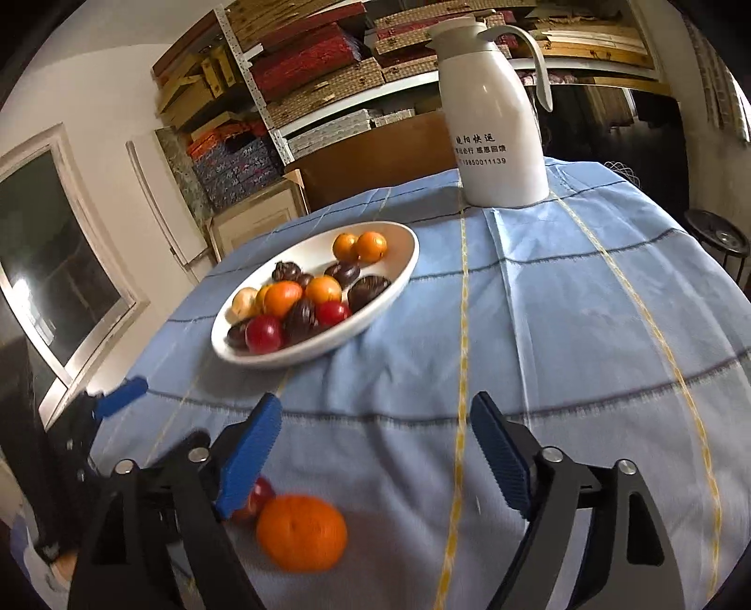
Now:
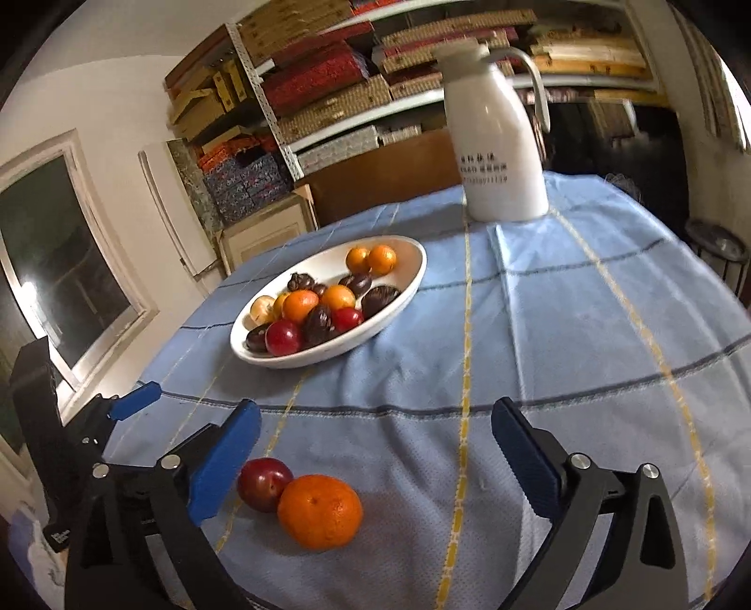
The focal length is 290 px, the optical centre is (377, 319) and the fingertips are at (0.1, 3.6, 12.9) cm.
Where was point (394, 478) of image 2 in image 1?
[383, 496]
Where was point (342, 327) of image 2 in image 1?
[327, 322]
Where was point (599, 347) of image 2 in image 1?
[609, 349]
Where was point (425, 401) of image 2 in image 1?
[417, 407]
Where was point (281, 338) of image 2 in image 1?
[262, 334]
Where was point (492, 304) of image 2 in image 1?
[491, 296]
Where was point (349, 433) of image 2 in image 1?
[335, 442]
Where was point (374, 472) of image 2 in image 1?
[362, 488]
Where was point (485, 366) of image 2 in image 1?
[484, 368]
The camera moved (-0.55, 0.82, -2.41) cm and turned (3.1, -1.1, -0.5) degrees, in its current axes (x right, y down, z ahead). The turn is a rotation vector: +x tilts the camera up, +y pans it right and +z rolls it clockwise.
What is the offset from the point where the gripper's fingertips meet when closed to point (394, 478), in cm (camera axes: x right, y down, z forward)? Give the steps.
Match in image 1: (383, 496)
Lens distortion: too large to triangulate
Depth by eye ≈ 15.7 cm
Right of the camera ≈ 1.0 cm
Down from the camera ≈ 9.7 cm
From the fingertips = (right, down, depth) - fingertips = (1.0, 9.7, 15.7) - (0.1, 3.6, 12.9) = (0.9, 6.1, 2.8) cm
Between the fingers? no
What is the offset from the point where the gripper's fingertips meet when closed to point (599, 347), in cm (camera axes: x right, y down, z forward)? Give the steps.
Match in image 1: (609, 349)
Lens distortion: too large to triangulate
Depth by eye ≈ 16.8 cm
Right of the camera ≈ 16.4 cm
Down from the camera ≈ 2.1 cm
From the fingertips = (right, down, depth) - fingertips = (16.4, 2.1, 16.8) - (0.1, 3.6, 12.9) = (16.3, -1.5, 3.9) cm
Between the fingers? no
